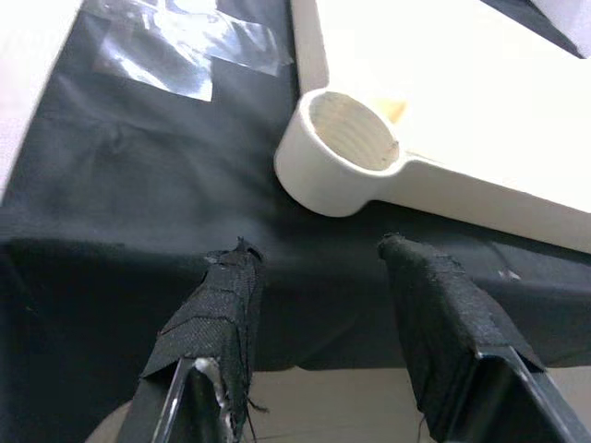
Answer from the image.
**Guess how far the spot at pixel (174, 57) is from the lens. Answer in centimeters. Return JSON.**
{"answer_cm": 18.2}

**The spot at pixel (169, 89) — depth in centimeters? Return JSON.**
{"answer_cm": 16.8}

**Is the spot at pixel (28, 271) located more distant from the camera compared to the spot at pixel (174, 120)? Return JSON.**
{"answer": false}

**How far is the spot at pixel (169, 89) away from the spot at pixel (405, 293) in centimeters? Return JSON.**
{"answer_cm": 14.0}

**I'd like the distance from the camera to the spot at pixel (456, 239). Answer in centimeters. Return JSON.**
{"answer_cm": 20.5}

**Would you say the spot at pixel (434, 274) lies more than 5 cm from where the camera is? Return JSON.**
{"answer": true}

